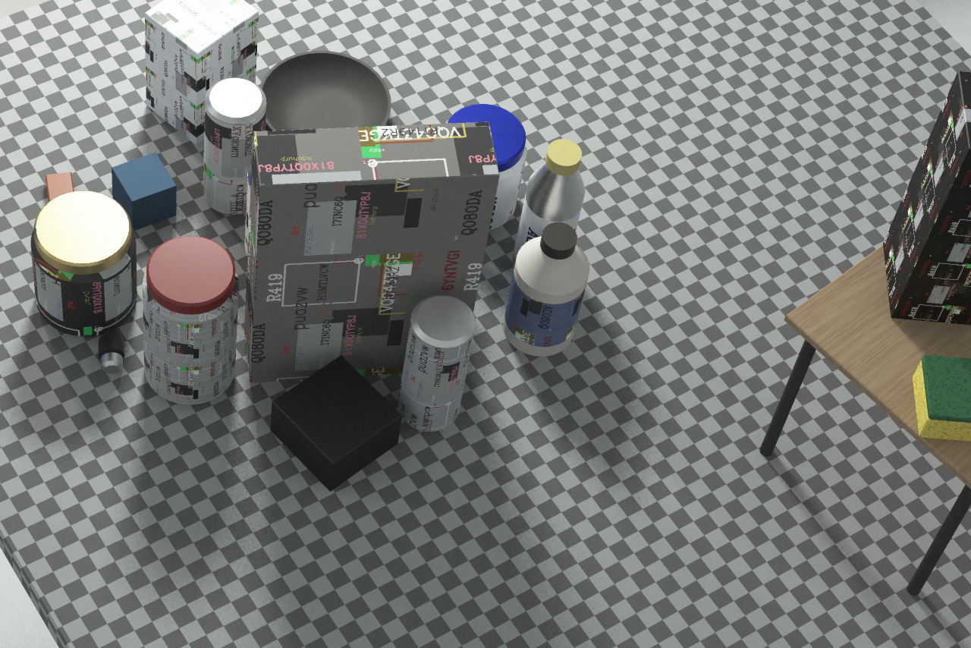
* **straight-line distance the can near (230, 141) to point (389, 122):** 22cm
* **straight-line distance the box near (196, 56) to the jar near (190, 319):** 29cm
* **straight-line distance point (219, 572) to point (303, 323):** 22cm
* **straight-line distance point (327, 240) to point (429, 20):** 49cm
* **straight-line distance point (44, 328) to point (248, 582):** 30cm
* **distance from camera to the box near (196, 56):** 190cm
